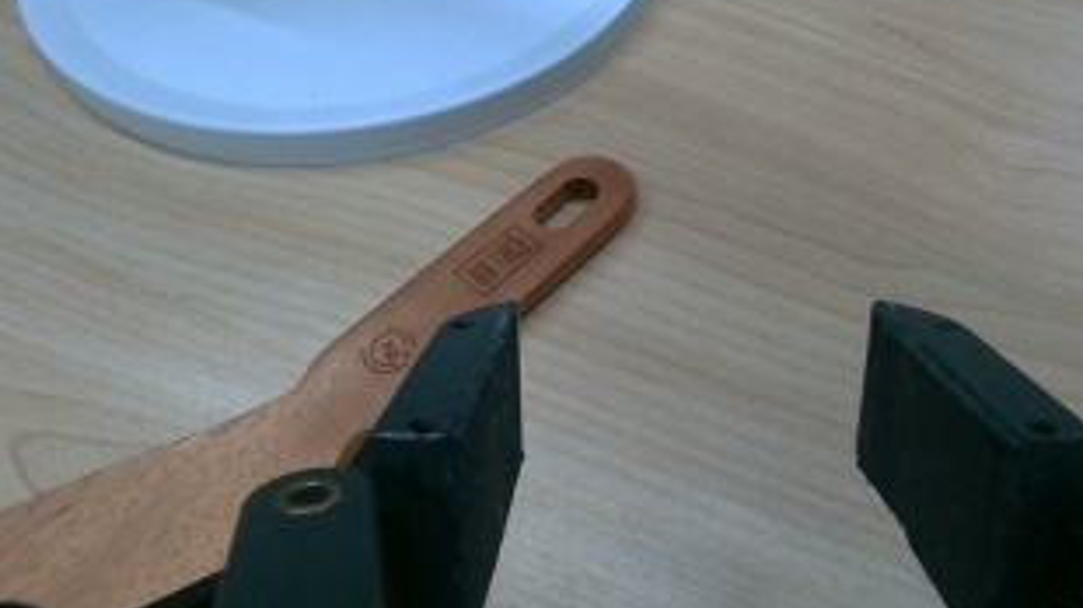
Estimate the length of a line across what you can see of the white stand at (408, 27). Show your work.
Physical span ≈ 17.9 cm
Edge pixels: (29, 27), (634, 27)
Span in the image = 634 - 29 = 605 px
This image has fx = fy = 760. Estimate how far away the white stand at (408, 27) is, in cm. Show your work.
Distance = focal length · physical span / span in the image = 760 · 17.9 / 605 = 22.5 cm
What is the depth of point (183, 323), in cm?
18.0
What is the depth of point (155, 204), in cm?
20.0
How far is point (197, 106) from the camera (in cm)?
20.6
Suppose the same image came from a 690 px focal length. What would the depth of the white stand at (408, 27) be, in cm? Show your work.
Distance = focal length · physical span / span in the image = 690 · 17.9 / 605 = 20.4 cm
